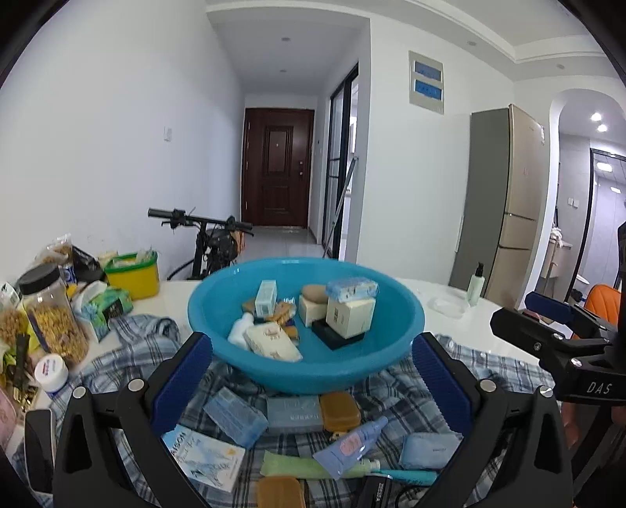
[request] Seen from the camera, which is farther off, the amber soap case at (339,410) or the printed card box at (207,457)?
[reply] amber soap case
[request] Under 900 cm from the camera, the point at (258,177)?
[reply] yep
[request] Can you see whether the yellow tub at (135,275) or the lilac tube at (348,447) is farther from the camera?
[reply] yellow tub
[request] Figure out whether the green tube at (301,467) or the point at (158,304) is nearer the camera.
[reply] green tube at (301,467)
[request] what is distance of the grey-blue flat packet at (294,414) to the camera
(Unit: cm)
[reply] 23.6
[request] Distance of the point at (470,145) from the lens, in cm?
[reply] 151.6
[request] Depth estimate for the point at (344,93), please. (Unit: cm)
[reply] 217.4
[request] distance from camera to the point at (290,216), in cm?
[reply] 434.4
